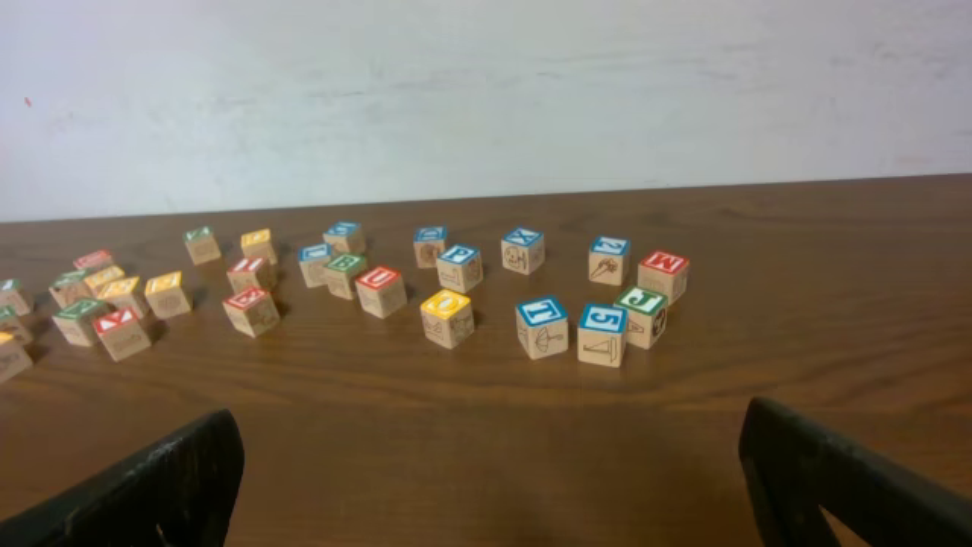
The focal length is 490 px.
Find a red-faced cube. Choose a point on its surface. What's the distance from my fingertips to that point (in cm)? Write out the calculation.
Where the fingertips would meet: pixel (479, 452), depth ≈ 9.5 cm
Red-faced cube: pixel (383, 297), depth ≈ 41.4 cm
Ahead = object depth - fingertip depth = 41.4 - 9.5 = 31.9 cm
Right of the fingertips ≈ -8.2 cm
Down from the fingertips ≈ -1.3 cm
Straight-line distance = √(ahead² + right² + down²) = √(31.9² + (-8.2)² + (-1.3)²) = 33.0 cm
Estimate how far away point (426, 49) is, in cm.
54.9
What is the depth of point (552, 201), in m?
0.59
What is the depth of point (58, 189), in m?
0.70
